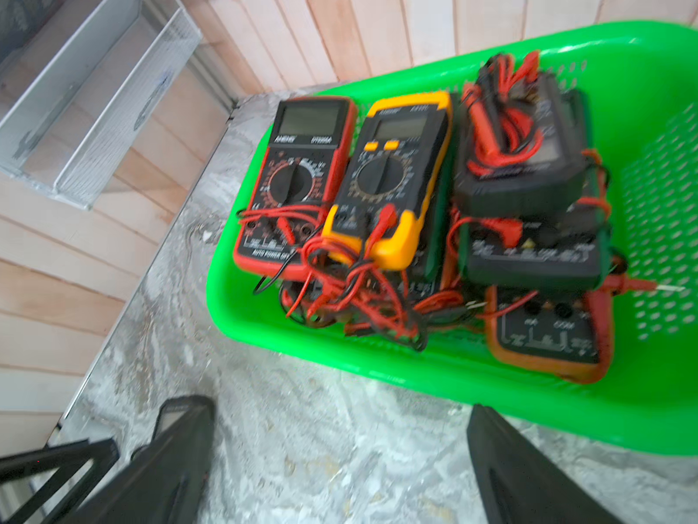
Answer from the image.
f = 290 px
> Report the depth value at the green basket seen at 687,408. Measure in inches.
5.4 inches
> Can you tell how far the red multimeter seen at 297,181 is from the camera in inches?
11.0 inches
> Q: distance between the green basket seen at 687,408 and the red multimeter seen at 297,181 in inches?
11.0 inches
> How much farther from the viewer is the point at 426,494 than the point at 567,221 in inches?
2.3 inches
